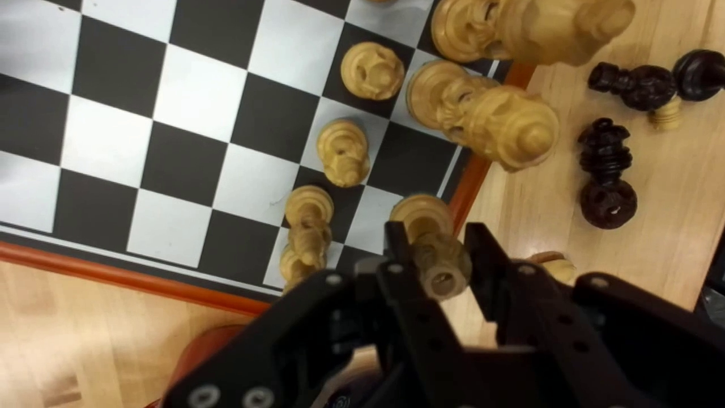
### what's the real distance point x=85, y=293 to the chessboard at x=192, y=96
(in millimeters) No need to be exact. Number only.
154

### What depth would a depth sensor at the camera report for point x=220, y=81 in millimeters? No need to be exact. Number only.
220

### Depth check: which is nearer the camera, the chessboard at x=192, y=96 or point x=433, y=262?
point x=433, y=262

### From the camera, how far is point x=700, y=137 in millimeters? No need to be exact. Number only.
281

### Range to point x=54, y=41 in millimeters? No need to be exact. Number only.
204

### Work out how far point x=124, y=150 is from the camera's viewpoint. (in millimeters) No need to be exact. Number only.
226

